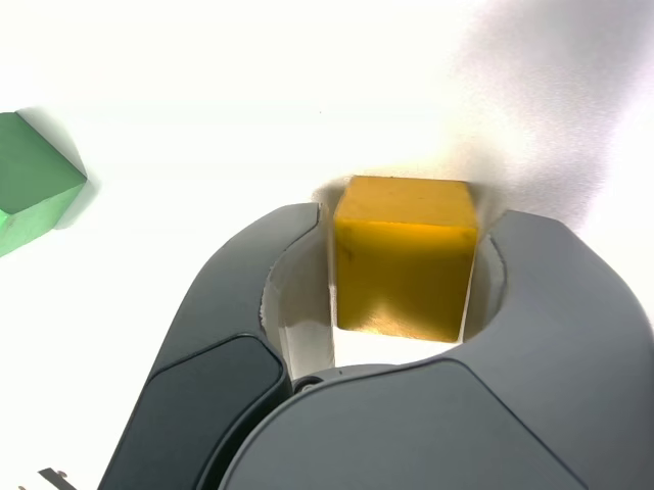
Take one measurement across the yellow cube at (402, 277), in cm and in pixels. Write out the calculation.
Real size ≈ 5.3 cm
Edge pixels: (399, 334), (408, 178)
Apparent size = √((408 - 399)² + (334 - 178)²) = 156 px
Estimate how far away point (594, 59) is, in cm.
11.6
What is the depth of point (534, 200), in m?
0.138
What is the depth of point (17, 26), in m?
0.148
